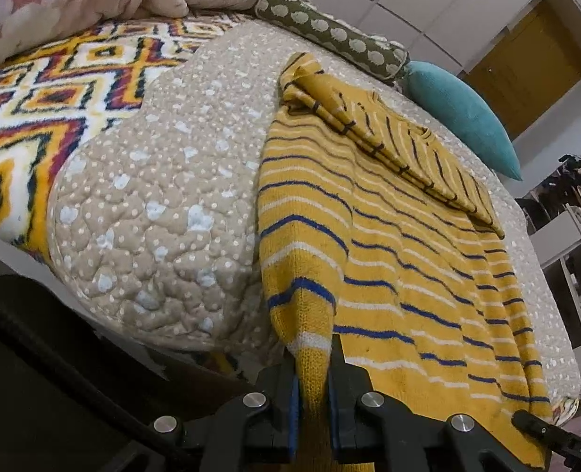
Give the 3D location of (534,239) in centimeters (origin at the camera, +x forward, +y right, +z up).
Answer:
(145.6, 164.6, 3.1)

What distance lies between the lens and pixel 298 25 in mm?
566

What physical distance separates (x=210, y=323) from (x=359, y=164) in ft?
0.723

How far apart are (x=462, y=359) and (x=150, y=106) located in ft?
1.112

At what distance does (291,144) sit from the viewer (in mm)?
245

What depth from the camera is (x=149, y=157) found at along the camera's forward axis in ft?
0.560

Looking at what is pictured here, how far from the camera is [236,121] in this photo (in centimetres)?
25.9

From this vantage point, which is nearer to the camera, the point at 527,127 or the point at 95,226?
the point at 95,226

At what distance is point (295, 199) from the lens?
0.179 m

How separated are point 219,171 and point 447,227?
0.871ft

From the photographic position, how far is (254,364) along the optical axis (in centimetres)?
15.9

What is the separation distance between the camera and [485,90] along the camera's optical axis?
86.69 inches

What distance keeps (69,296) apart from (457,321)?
0.290 m

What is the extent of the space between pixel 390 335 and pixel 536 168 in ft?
10.437

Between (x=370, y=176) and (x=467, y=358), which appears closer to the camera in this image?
(x=467, y=358)

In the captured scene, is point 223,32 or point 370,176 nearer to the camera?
point 370,176

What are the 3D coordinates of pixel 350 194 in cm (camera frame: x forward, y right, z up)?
(23.3, 4.8, 3.5)

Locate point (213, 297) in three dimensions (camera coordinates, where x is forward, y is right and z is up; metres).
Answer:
(0.155, -0.043, -0.033)

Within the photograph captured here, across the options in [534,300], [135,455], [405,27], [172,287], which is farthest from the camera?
[405,27]

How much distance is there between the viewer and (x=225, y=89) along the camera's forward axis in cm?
28.8

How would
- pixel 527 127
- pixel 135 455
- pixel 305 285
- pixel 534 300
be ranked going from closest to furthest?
pixel 135 455
pixel 305 285
pixel 534 300
pixel 527 127

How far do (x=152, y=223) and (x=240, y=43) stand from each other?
15.96 inches

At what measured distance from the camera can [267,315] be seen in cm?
16.3
